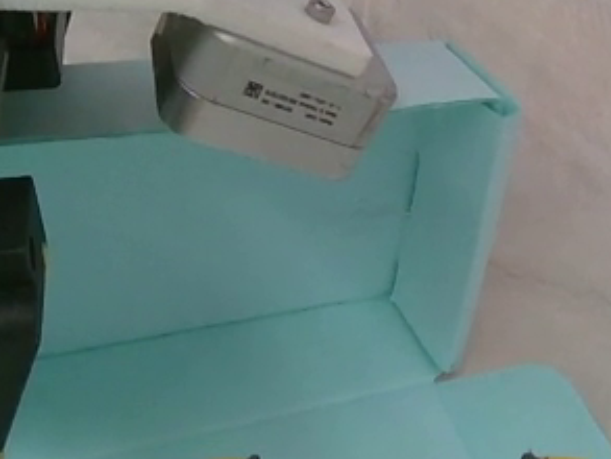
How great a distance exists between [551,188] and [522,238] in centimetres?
3.9

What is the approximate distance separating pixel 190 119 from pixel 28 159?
0.250 ft

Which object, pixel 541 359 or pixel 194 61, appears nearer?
pixel 194 61

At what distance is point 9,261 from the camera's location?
5.21 inches

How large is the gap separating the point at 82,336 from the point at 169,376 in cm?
3.0

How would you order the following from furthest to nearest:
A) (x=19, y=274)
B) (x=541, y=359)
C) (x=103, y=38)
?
(x=103, y=38) > (x=541, y=359) > (x=19, y=274)

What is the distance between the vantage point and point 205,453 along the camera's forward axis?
0.244 meters

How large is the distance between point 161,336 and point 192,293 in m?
0.020

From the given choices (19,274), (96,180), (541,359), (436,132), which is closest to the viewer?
(19,274)

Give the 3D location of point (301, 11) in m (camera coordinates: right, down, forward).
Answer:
(-0.001, -0.041, 0.152)

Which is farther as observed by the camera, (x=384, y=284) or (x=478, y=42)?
(x=478, y=42)

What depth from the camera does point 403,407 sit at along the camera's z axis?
0.261 m

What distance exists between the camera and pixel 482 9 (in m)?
0.479

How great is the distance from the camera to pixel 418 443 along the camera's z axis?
25.2cm

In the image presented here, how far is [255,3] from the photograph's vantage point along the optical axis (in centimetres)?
14.4

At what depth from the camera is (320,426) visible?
254 millimetres

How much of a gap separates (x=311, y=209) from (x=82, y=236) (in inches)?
2.69

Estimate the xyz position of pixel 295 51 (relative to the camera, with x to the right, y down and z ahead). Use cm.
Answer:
(-0.2, -3.3, 14.9)

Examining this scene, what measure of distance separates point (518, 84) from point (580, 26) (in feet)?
0.303

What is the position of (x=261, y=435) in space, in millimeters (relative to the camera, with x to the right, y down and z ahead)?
(-13, 61, 250)

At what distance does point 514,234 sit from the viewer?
0.328 metres

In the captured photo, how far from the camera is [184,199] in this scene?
0.784 feet
